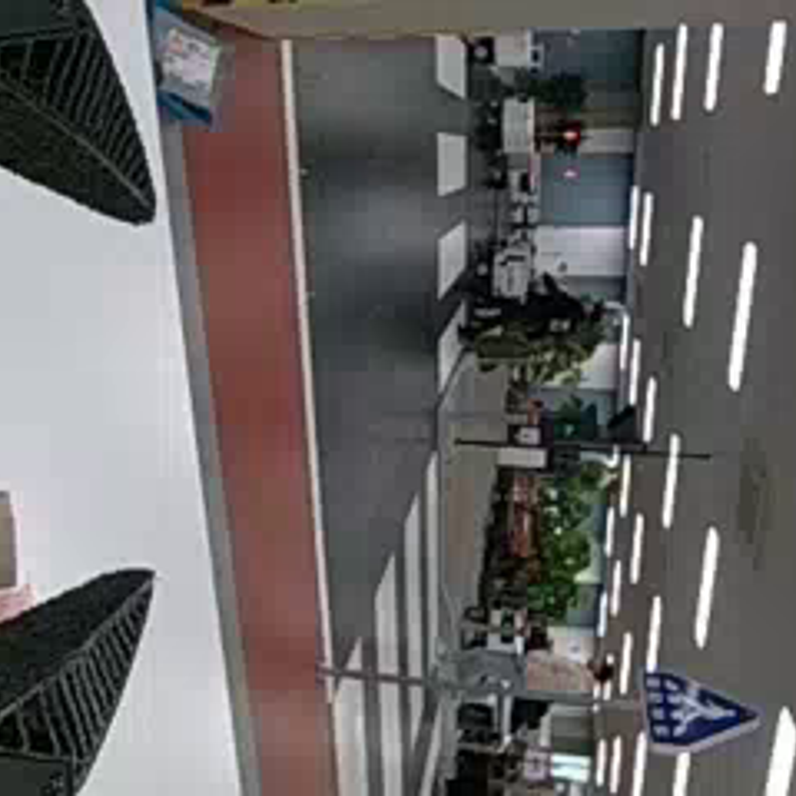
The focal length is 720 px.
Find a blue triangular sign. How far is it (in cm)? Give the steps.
Position in the image: (694, 718)
Opposite edges: (645, 713), (757, 713)
Span in the image = 757 - 645 = 112 px
Actual span ≈ 50.0 cm
Depth = focal length * actual span / span in the image = 720 * 50.0 / 112 = 321.4 cm
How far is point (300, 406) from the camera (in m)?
3.168
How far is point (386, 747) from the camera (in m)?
5.143
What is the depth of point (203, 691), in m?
0.522
